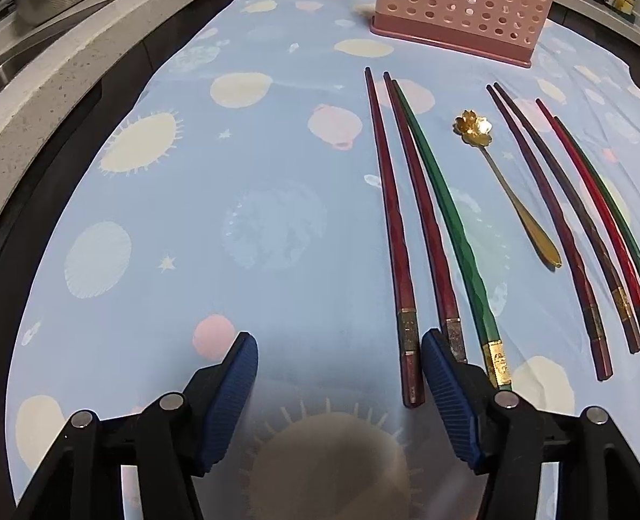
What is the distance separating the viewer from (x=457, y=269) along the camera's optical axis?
145mm

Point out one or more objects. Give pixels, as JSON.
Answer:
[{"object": "gold band", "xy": [497, 363]}]

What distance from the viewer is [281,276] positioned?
0.146 metres

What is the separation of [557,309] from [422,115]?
0.151m

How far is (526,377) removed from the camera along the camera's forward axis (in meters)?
0.118

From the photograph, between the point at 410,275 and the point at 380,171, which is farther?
the point at 380,171

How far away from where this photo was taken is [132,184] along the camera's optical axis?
0.179m

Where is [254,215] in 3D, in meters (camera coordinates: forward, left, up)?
(0.163, 0.033, 0.022)

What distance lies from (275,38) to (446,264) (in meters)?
0.272

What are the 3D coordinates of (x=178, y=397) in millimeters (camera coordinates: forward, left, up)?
(80, 39, -38)

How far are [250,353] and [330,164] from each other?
0.112 m

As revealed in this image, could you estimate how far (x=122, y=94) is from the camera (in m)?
0.265

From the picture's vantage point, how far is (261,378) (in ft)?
0.405

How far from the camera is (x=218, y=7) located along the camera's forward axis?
402 mm

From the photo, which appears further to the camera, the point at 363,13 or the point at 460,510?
the point at 363,13

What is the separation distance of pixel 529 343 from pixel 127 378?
181 millimetres

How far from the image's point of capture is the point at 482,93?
0.224 m

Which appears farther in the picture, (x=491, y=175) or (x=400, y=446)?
(x=491, y=175)
